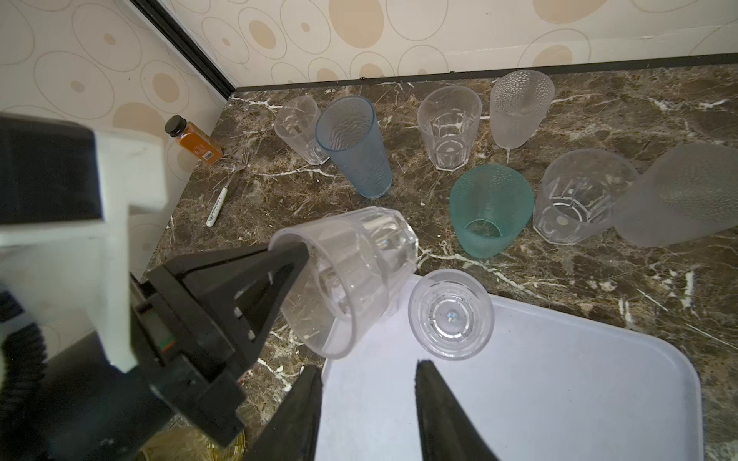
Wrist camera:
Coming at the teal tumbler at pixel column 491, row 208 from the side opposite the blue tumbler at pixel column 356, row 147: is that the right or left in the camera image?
right
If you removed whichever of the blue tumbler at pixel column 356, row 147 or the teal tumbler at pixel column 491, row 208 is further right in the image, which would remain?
the blue tumbler
